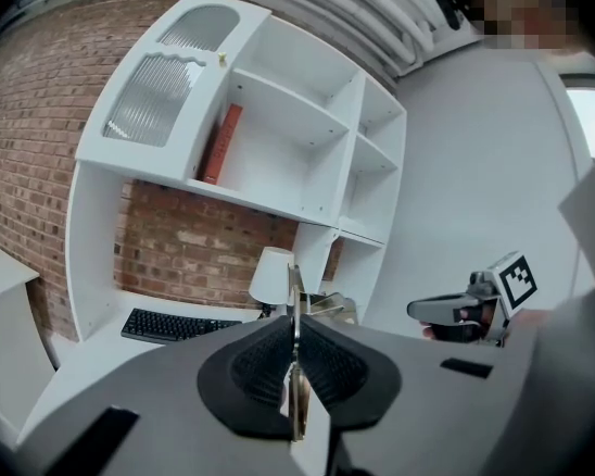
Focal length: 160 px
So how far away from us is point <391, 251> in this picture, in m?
0.900 meters.
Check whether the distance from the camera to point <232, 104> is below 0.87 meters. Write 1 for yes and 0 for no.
1
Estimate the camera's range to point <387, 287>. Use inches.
Depth: 34.2 inches.
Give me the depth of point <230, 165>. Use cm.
Somewhere near 54.5 centimeters.
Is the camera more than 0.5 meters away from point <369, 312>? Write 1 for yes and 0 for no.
1
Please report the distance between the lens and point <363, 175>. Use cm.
Point <363, 175> sits about 76.1 centimeters away.
